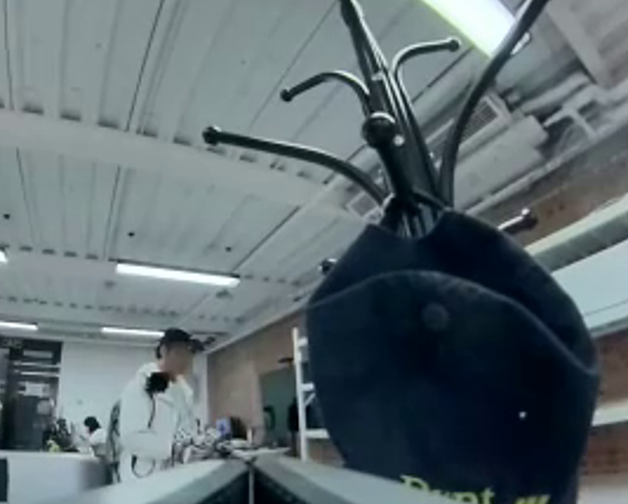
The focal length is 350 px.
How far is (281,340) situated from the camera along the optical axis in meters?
4.417

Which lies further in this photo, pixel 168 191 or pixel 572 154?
pixel 168 191

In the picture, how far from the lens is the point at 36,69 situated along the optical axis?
1400mm

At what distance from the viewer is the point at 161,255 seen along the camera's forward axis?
11.261 ft

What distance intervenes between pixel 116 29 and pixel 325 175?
1.708 meters

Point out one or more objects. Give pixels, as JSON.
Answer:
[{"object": "cap", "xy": [450, 359]}]

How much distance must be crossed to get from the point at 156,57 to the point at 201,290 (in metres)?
3.225

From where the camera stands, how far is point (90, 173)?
7.154 ft

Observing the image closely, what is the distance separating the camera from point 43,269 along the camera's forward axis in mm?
3215

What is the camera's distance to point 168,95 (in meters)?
1.793

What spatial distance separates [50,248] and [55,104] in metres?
1.947

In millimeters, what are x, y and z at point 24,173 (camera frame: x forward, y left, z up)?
(2000, 2008, 604)

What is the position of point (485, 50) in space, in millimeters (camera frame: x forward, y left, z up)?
(1411, -754, 856)

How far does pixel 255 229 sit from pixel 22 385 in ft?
12.878

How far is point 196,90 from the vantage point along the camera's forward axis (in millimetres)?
1808

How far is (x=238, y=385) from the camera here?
16.149ft

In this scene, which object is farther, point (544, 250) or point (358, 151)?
point (358, 151)

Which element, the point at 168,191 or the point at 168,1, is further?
the point at 168,191
